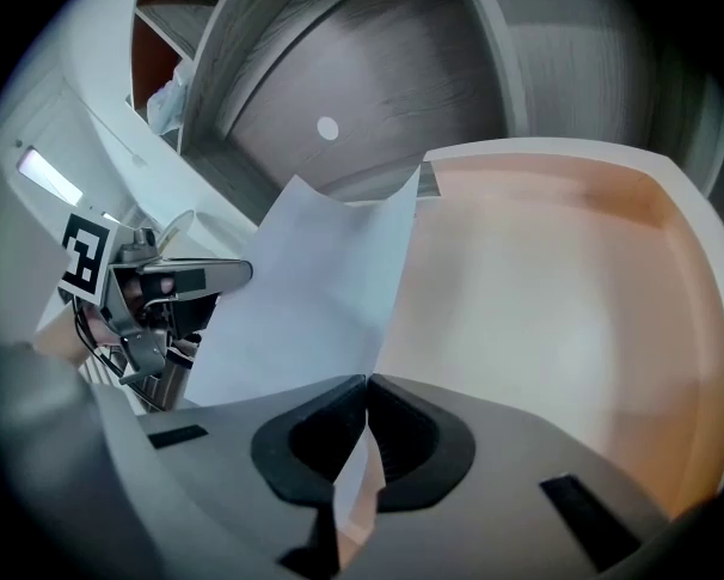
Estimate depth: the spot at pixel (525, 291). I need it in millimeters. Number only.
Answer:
96
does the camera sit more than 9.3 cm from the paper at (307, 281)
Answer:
yes
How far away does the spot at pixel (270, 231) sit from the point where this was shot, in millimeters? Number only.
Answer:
193
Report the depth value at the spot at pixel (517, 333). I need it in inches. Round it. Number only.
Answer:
3
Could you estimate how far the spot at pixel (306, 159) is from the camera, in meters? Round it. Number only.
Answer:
0.37
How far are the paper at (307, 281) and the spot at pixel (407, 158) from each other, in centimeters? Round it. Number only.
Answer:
28
